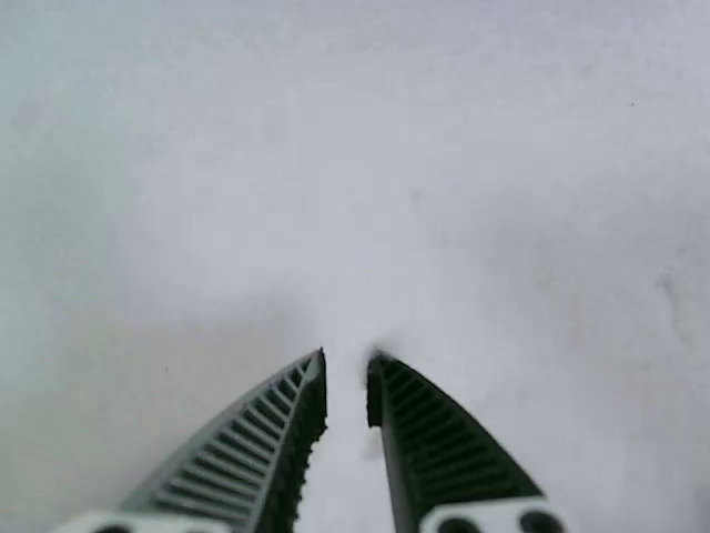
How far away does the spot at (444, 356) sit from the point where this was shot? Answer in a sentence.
The depth of the spot at (444, 356) is 167 mm.
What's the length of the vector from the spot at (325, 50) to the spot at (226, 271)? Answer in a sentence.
The Euclidean distance from the spot at (325, 50) to the spot at (226, 271) measures 96 mm.
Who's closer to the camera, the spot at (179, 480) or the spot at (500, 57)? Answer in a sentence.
Between the spot at (179, 480) and the spot at (500, 57), the one more in the foreground is the spot at (179, 480).
